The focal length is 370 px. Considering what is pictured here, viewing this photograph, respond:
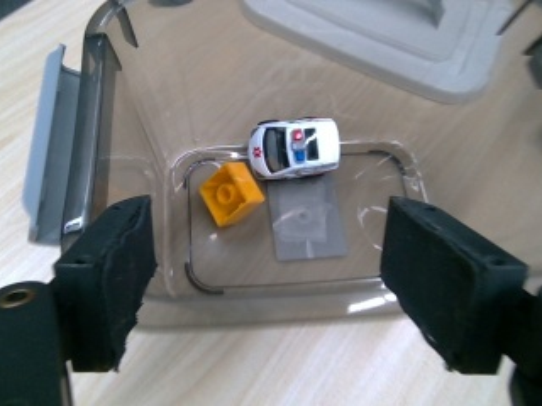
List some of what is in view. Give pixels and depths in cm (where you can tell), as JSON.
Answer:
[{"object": "bin", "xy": [149, 102]}, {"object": "orange brick", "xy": [232, 195], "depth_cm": 25.0}, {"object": "car", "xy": [293, 148], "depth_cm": 24.8}]

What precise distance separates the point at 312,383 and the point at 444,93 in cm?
25.9

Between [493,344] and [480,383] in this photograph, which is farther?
[480,383]

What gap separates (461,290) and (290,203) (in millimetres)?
202

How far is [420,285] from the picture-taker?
9.1 centimetres

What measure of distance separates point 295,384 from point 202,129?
7.83 inches

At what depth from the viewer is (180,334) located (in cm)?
23.5

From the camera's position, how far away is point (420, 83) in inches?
13.03

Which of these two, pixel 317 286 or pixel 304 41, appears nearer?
pixel 317 286

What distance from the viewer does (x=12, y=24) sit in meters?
0.32

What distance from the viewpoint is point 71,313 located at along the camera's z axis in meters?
0.07

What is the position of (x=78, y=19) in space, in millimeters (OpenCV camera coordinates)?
(-182, -175, 331)

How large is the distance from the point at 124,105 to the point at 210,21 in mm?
205

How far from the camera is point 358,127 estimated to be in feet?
1.03

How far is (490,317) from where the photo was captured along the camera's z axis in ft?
0.24

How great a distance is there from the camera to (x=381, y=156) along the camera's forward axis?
0.30 m

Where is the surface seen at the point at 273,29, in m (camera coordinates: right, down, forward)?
(0.002, -0.163, 0.346)

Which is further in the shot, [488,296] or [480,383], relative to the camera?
[480,383]
